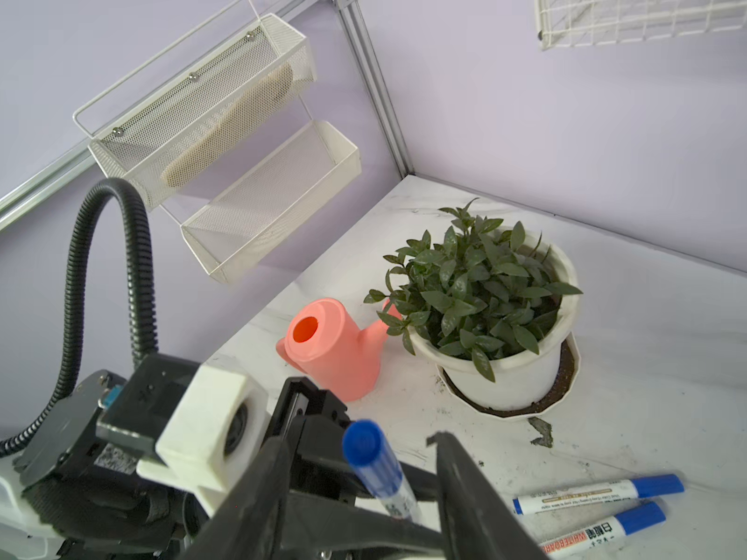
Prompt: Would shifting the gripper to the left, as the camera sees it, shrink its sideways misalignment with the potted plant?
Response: no

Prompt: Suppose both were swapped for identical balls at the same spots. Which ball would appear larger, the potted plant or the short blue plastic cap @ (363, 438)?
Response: the short blue plastic cap

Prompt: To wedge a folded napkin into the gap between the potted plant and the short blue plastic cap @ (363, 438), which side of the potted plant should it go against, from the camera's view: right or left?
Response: left

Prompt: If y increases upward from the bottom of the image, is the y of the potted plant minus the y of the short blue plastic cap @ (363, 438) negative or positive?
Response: positive

